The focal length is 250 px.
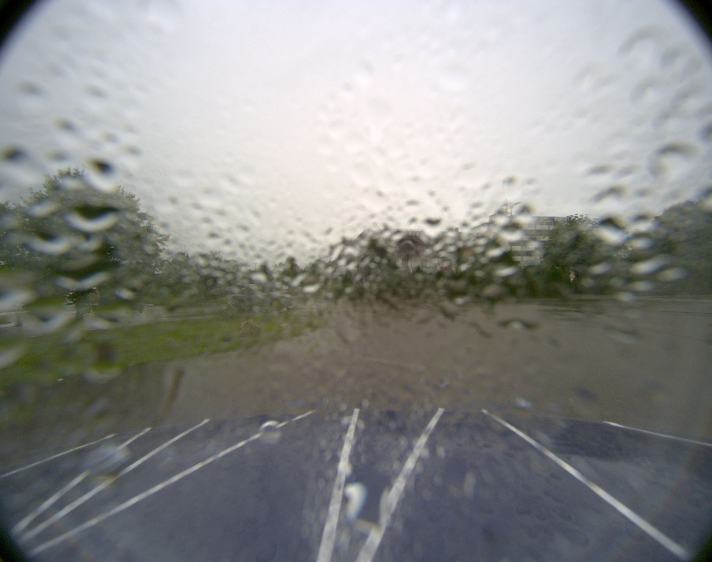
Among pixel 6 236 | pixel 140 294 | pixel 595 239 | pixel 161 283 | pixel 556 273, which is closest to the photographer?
pixel 6 236

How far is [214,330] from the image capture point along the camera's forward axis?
1072 centimetres

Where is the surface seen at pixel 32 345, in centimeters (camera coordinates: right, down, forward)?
(-1307, 246, 1007)

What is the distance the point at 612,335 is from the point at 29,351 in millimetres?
18599

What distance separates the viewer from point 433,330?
28.2ft

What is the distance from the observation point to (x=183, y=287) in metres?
32.9

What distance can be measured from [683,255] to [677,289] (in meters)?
12.1

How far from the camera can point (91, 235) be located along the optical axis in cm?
800

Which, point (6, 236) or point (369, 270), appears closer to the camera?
point (6, 236)

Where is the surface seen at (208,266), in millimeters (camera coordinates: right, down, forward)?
(-18308, -2063, 30678)

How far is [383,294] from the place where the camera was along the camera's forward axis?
1025 inches

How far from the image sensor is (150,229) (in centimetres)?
948

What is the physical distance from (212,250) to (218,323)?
80.0 feet

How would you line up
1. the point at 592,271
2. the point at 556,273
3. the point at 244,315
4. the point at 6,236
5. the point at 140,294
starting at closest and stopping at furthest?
the point at 6,236
the point at 140,294
the point at 244,315
the point at 556,273
the point at 592,271

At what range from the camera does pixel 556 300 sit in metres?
23.0

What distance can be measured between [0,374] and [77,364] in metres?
0.96

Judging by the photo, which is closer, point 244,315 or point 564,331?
point 564,331

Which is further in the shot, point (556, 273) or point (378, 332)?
point (556, 273)

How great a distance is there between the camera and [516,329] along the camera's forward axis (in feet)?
28.7

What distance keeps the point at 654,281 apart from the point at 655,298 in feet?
5.03

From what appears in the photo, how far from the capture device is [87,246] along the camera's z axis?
7.54m

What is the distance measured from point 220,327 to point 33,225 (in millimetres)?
6469

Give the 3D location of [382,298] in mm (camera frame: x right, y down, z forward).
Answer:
(2611, 1569, 26196)
